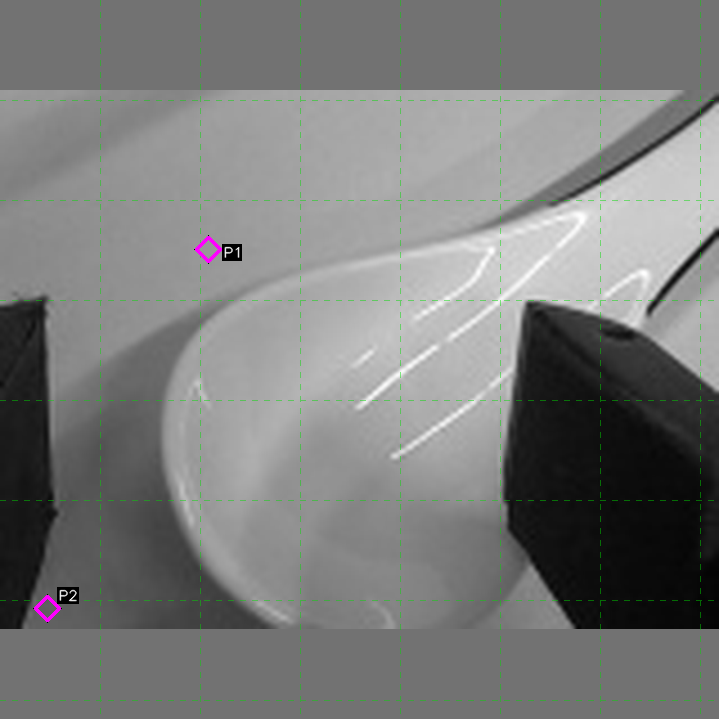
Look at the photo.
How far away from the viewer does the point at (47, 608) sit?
Approx. 110 millimetres.
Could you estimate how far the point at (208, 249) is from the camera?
Approx. 132 millimetres.
